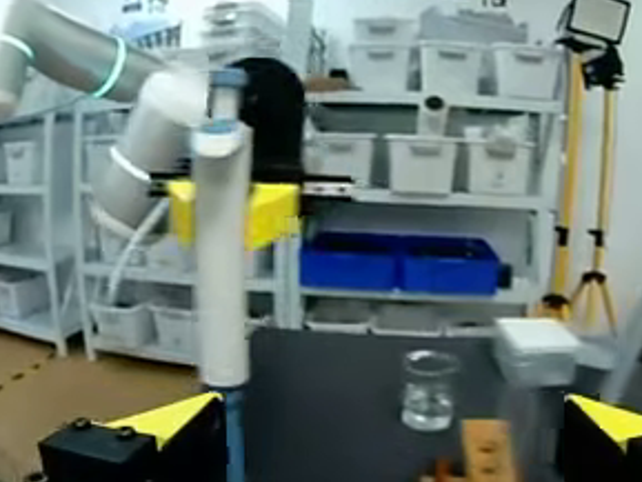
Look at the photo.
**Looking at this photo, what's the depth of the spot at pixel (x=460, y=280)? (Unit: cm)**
about 187.3 cm

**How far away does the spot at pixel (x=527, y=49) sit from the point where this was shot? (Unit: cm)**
about 170.5 cm

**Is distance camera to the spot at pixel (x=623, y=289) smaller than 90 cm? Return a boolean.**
false

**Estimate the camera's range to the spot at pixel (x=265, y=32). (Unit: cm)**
about 206.7 cm

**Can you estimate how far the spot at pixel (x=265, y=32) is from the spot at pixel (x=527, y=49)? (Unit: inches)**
about 47.1 in

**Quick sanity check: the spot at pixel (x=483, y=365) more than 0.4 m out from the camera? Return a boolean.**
true

